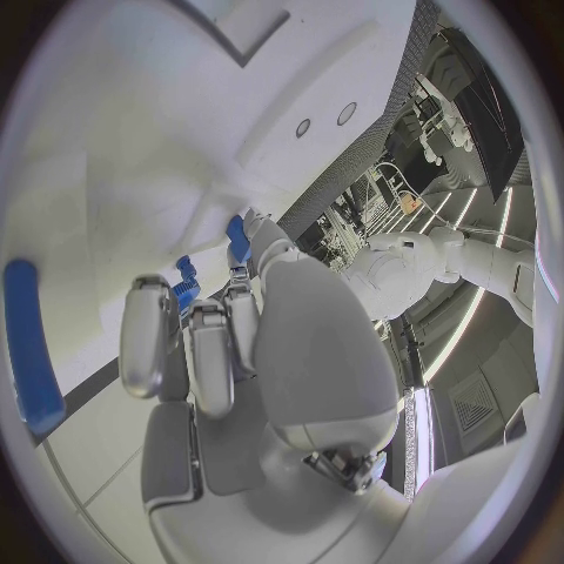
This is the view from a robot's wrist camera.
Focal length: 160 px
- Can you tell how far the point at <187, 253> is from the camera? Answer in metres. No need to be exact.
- 0.13 metres, roughly.
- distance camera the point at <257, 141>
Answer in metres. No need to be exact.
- Depth: 0.08 metres.
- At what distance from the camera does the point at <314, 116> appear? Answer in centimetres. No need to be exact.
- About 8 centimetres from the camera.
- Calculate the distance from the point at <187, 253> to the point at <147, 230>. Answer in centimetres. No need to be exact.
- About 5 centimetres, straight-line.
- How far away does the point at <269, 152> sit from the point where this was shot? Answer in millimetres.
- Close to 89 millimetres.
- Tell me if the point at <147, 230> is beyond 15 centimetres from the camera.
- Nope.
